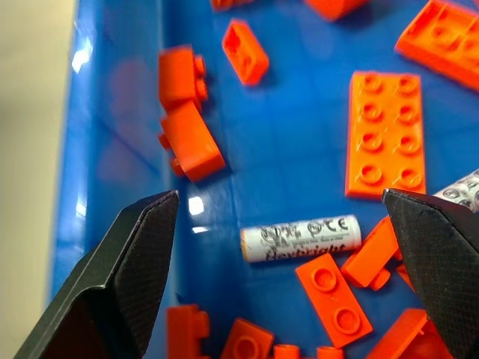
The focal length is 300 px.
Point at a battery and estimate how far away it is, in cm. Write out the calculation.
Location: (315, 237)
Edge pixels: (241, 246), (360, 231)
Apparent span = sqrt((360 - 241)^2 + (246 - 231)^2) = 120 px
Physical span ≈ 4.6 cm
Distance from the camera = focal length * physical span / apparent span = 300 * 4.6 / 120 = 11.5 cm
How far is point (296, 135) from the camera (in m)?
0.142
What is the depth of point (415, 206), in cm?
8.5
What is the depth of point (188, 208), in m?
0.133
